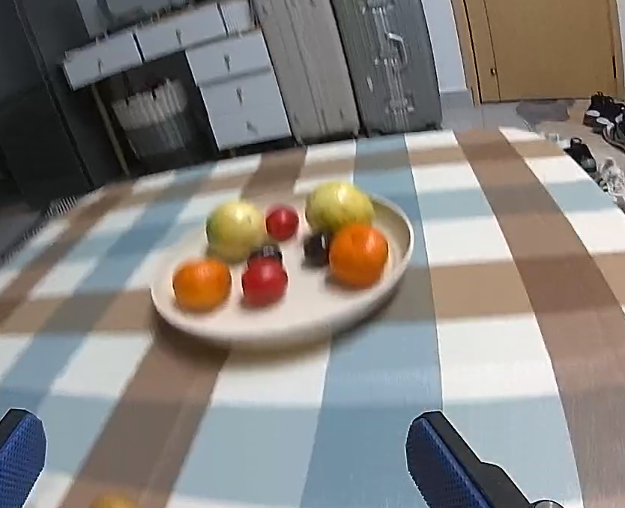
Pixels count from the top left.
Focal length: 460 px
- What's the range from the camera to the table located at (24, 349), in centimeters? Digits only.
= 29.3
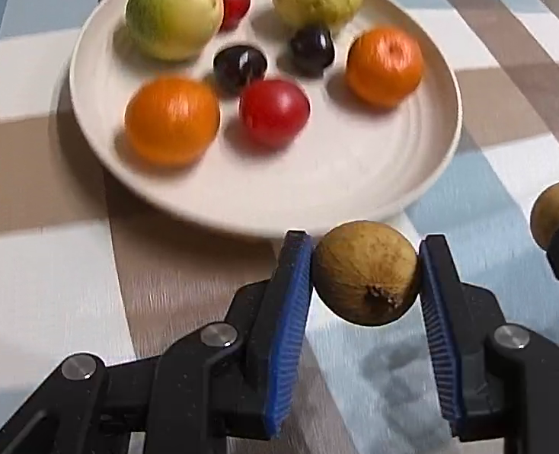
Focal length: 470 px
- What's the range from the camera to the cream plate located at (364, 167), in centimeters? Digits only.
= 21.8
